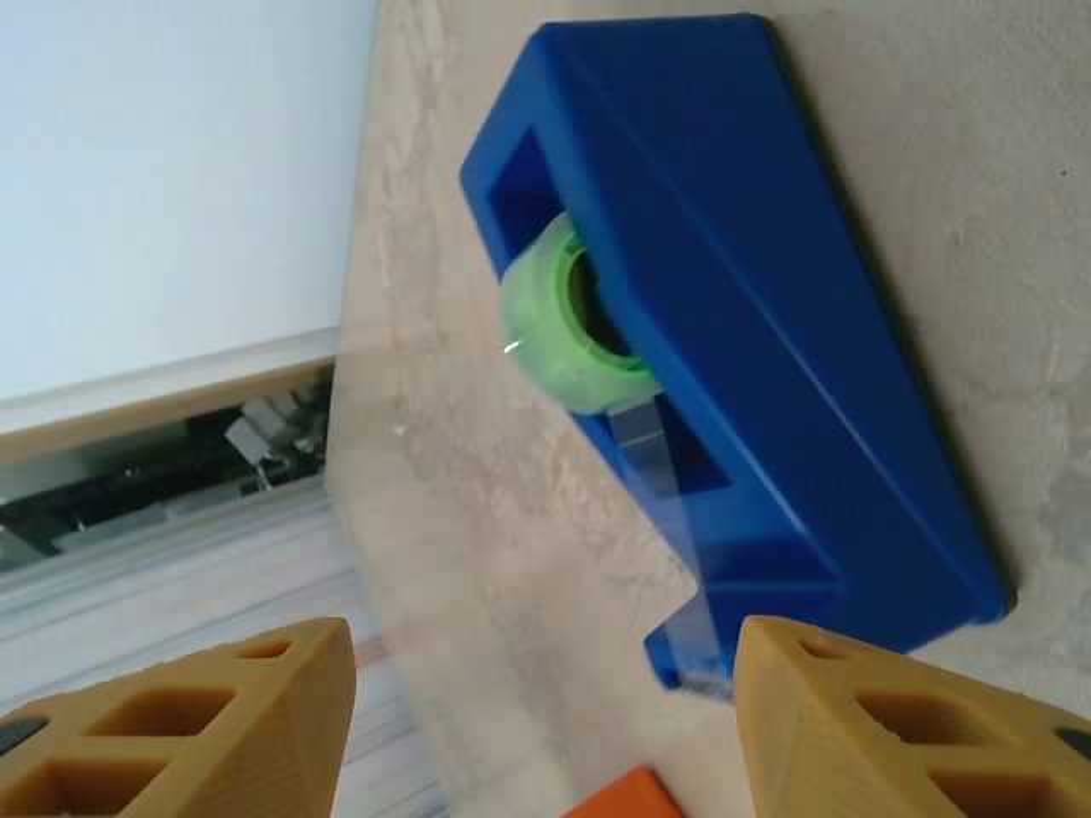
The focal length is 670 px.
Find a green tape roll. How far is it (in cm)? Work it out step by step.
Pixel: (563, 339)
Opposite edges: (521, 254), (604, 409)
Size in pixels = √((604 − 521)² + (409 − 254)²) = 176 px
Real size ≈ 3.8 cm
Distance = focal length × real size ÷ size in pixels = 670 × 3.8 ÷ 176 = 14.5 cm
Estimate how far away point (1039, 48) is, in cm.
11.9
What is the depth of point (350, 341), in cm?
61.2
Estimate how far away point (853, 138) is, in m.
0.152
